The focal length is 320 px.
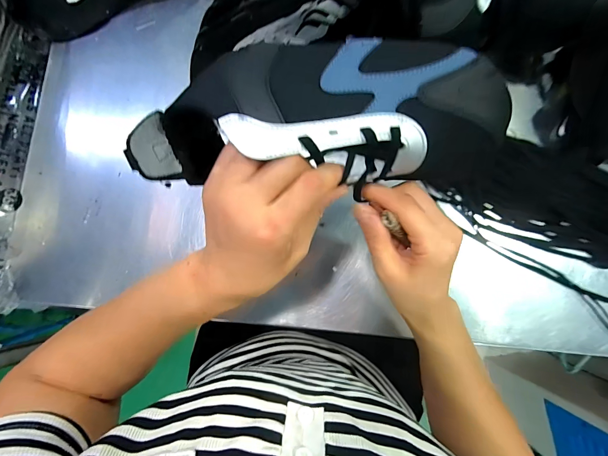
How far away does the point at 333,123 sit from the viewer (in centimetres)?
19.6

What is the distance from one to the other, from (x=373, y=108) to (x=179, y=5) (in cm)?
46.5

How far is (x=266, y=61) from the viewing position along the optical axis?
0.215m

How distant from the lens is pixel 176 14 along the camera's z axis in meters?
0.491

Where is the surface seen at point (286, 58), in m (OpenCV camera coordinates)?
(-0.012, -0.116, 0.218)

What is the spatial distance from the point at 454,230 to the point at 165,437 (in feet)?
0.819

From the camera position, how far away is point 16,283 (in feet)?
1.433

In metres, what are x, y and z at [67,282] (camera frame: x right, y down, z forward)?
(-0.323, 0.075, 0.437)

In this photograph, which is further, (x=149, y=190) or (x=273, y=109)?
(x=149, y=190)

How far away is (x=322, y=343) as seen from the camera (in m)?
0.457

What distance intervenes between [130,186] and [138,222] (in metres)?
0.052

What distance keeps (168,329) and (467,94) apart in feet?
0.904

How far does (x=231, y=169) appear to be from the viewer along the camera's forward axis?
0.673 feet

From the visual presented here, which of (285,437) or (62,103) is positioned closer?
(285,437)

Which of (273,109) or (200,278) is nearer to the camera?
(273,109)

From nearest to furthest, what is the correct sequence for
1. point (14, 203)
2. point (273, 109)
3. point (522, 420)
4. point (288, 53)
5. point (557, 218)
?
point (273, 109) → point (288, 53) → point (557, 218) → point (14, 203) → point (522, 420)

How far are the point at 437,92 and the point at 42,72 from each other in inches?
23.04

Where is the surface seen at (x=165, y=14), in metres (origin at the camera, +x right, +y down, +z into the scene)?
(-0.213, -0.329, 0.492)

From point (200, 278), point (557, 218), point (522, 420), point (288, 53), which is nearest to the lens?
point (288, 53)

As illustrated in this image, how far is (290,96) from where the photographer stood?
20.4 centimetres

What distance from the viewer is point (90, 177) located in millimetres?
453

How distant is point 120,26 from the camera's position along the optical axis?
49.5cm

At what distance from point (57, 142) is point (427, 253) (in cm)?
53.2
